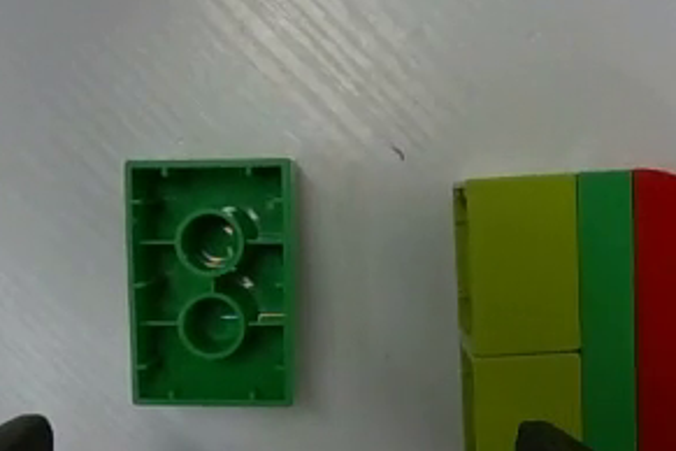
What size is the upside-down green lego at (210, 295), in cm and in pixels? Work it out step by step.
True size ≈ 4.7 cm
Edge pixels: (210, 161), (210, 405)
Size in the image = 405 − 161 = 244 px
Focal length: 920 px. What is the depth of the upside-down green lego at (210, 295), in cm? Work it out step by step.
Distance = focal length × true size / size in the image = 920 × 4.7 / 244 = 17.7 cm
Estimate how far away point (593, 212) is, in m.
0.16
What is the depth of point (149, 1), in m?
0.19
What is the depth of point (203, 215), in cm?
17.3
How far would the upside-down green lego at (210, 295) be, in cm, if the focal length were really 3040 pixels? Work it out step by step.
Distance = focal length × true size / size in the image = 3040 × 4.7 / 244 = 58.6 cm
